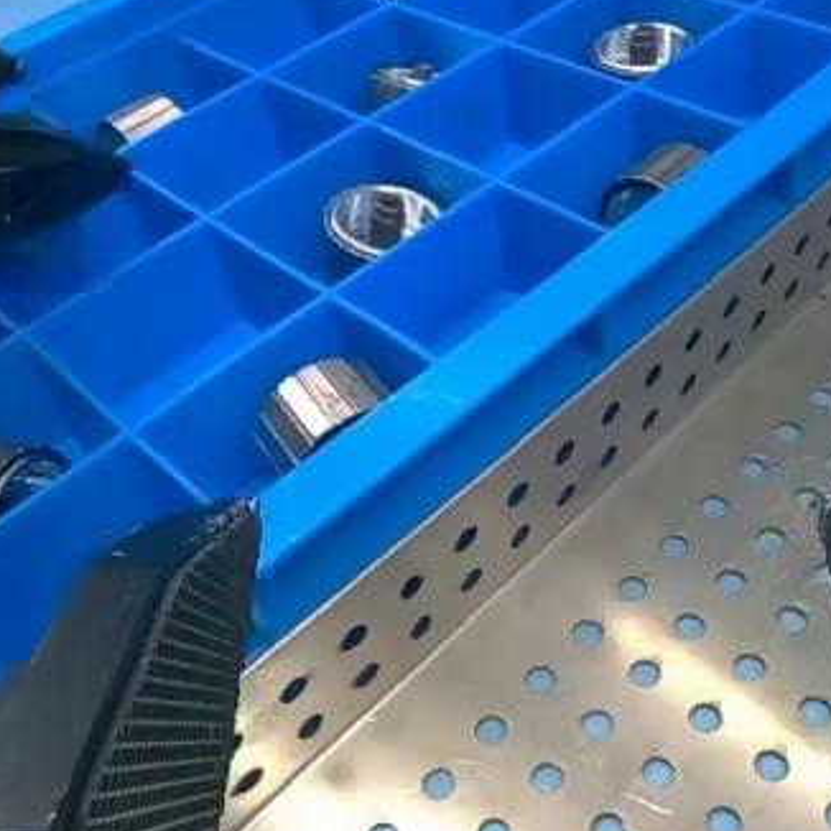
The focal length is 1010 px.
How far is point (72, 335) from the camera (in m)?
0.276
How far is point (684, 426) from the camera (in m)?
0.278
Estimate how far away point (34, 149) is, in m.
0.272
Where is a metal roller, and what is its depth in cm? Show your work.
Location: (332, 391)
Opposite edges: (260, 443), (365, 367)
Size in pixels = sqrt((365 - 260)**2 + (443 - 367)**2) = 130 px
Real size ~ 3.4 cm
Depth = focal length * real size / size in pixels = 1010 * 3.4 / 130 = 26.4 cm
